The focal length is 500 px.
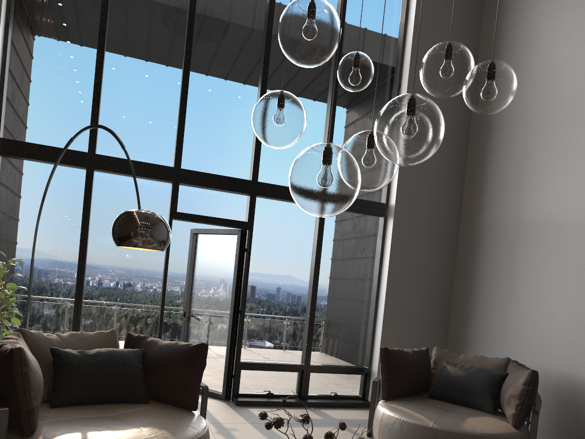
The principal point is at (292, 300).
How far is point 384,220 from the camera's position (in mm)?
6182

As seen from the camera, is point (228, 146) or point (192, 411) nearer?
point (192, 411)

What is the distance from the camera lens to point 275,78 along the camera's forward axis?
5740 millimetres

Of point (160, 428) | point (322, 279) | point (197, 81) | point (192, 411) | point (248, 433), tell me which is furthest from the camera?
point (322, 279)

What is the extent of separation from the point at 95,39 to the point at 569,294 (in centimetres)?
532

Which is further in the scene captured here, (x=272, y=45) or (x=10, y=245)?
(x=272, y=45)

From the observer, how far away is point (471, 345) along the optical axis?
5948 mm

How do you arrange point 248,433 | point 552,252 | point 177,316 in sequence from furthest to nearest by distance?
point 177,316 → point 552,252 → point 248,433

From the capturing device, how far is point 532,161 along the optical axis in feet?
17.4

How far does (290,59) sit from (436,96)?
2.16 ft

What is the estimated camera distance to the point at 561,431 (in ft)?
15.3

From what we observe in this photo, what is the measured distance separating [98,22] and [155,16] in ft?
1.92

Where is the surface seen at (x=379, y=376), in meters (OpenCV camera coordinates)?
(0.86, 0.75, 4.93)

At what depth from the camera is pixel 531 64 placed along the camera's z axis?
543cm

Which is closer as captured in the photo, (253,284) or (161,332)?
(161,332)

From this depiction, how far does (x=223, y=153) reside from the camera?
220 inches

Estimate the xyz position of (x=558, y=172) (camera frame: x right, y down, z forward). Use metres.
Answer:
(2.64, -1.27, 4.97)

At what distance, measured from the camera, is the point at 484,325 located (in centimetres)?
577

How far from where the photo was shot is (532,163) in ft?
17.4

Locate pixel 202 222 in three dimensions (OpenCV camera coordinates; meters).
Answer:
(-0.98, -0.86, 5.46)

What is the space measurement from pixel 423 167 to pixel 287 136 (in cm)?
445

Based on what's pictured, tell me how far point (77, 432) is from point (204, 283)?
3.31 meters

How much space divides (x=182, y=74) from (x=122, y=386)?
138 inches
